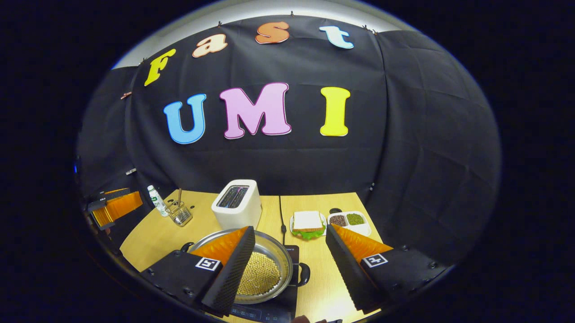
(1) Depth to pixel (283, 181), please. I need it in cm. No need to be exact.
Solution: Pixel (283, 181) sits about 90 centimeters away.
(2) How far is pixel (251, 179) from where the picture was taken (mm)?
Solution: 882 millimeters.
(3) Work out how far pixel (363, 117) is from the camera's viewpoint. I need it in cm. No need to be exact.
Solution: I'd say 77 centimeters.
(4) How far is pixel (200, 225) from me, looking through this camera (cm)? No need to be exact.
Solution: I'd estimate 54 centimeters.
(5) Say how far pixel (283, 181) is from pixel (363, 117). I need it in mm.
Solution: I'd say 677 millimeters.
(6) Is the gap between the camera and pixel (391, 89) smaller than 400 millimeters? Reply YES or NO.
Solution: NO
